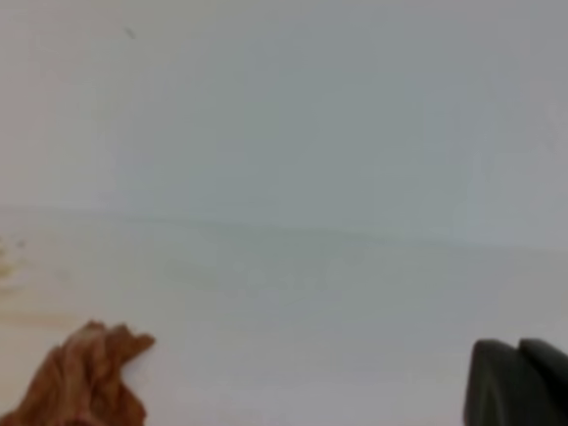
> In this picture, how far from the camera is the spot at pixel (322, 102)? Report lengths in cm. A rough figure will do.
53 cm.
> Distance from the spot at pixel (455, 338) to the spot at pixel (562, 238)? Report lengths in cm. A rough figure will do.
It comes to 18 cm.
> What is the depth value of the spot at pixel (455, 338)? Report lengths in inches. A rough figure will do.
It's 18 in away.
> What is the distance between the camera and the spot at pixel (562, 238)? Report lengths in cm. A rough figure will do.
Depth: 56 cm.
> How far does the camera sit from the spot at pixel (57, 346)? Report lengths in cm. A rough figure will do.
I'd say 42 cm.
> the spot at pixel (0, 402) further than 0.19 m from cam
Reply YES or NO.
YES
